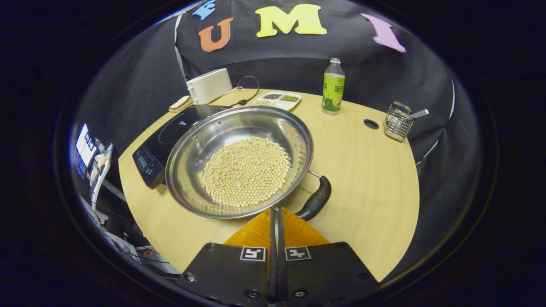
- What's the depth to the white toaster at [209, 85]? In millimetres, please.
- 496mm
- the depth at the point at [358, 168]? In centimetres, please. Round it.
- 25cm
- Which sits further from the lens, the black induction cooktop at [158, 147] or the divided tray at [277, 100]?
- the divided tray
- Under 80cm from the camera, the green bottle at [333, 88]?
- yes
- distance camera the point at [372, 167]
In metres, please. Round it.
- 0.24m
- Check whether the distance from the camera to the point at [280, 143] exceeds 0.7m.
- no
